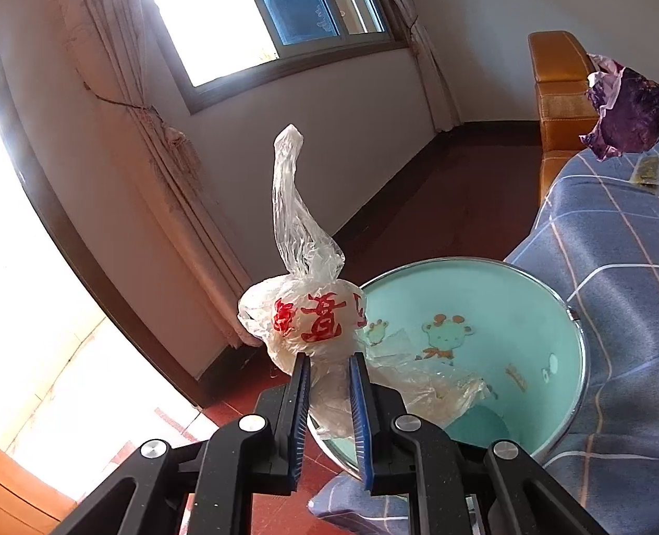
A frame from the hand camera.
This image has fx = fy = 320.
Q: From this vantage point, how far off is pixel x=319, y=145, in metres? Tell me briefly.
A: Roughly 1.38 m from the viewpoint.
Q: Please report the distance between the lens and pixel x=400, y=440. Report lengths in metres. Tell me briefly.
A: Roughly 0.07 m from the viewpoint.
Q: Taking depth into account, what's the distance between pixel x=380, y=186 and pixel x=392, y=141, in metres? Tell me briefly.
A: My estimate is 0.33 m.
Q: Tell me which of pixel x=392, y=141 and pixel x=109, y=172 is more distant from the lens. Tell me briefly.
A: Pixel x=392, y=141, by depth.
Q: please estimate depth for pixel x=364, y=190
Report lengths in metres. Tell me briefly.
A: The depth is 1.66 m.
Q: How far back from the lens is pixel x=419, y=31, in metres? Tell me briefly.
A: It's roughly 1.84 m from the lens.
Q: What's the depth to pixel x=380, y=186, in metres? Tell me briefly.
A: It's about 1.78 m away.
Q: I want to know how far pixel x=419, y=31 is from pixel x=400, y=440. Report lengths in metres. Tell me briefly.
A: Straight line: 2.60 m.
